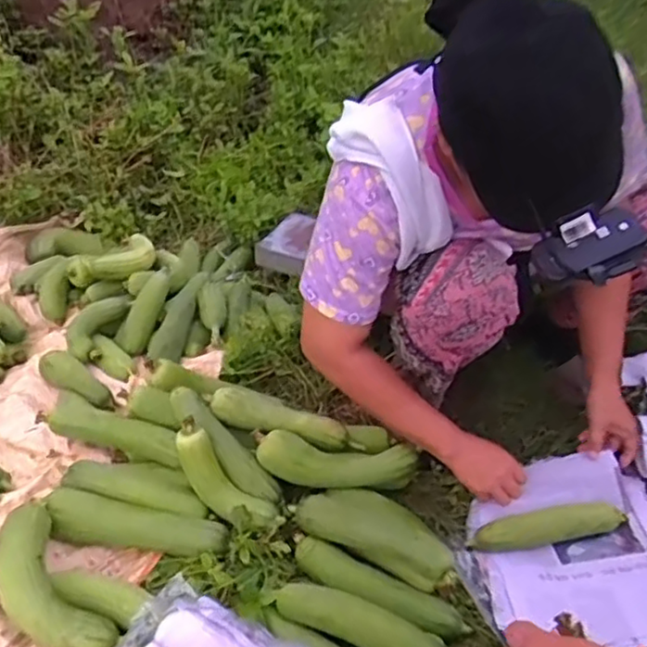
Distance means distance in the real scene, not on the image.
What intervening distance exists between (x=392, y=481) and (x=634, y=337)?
0.614m

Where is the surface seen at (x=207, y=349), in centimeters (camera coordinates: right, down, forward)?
(-21.8, 5.0, 124.3)

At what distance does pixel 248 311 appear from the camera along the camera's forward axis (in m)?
1.314

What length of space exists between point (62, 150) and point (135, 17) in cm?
83.7

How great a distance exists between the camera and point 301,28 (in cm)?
188.0

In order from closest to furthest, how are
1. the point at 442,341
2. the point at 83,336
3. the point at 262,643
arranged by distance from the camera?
the point at 262,643, the point at 442,341, the point at 83,336

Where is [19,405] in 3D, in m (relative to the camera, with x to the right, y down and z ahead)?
(-0.526, 0.142, 1.146)

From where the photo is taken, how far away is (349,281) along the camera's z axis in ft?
2.803

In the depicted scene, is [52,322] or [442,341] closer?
[442,341]

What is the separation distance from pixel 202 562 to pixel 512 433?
1.769 ft

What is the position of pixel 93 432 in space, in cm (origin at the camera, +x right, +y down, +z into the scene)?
(-36.2, 17.1, 103.9)

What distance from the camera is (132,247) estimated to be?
53.97 inches

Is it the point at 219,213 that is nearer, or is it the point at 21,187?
the point at 21,187

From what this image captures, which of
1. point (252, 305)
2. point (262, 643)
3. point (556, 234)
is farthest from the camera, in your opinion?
point (252, 305)

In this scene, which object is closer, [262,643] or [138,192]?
[262,643]

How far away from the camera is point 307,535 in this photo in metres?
0.940

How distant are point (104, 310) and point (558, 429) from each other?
835 millimetres

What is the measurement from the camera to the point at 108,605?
835 mm

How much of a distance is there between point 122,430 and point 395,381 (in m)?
0.439

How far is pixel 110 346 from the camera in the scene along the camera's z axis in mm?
1212

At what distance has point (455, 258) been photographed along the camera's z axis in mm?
806

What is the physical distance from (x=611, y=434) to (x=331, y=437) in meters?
0.421

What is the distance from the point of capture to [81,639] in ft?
2.612
